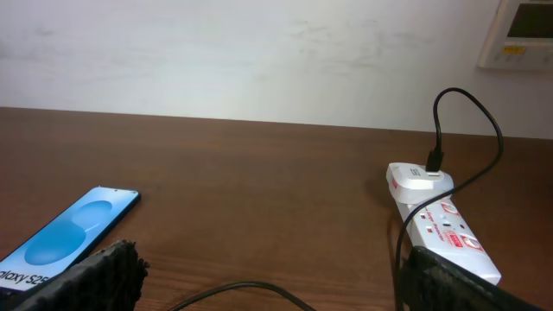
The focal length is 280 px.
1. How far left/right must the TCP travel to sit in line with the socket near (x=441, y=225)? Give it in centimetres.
Right by 18.8 centimeters.
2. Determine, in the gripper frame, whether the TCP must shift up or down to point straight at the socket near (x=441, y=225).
Down.
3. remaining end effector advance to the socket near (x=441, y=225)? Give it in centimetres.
Approx. 18.3 centimeters.
